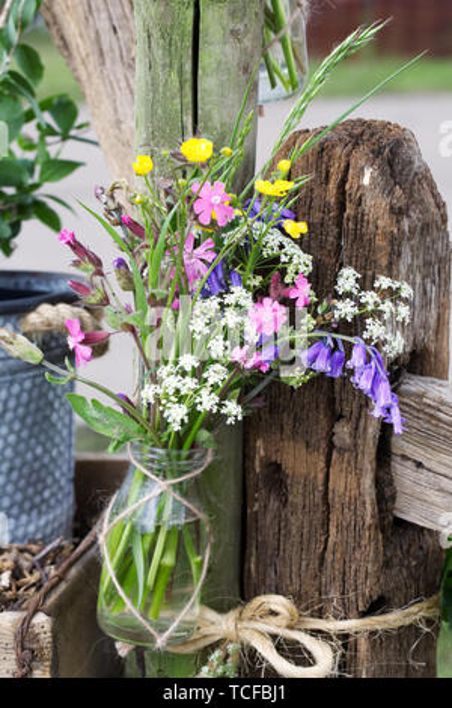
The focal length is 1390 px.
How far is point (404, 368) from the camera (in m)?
0.83
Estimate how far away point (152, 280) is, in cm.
75.8
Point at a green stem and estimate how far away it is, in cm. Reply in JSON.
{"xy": [164, 571], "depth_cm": 80.6}
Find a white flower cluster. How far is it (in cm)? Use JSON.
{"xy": [190, 392], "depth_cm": 74.8}
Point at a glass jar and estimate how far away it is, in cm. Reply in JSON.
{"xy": [155, 549], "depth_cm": 80.1}
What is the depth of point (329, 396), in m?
0.83
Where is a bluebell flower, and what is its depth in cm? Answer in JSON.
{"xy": [360, 375], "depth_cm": 75.1}
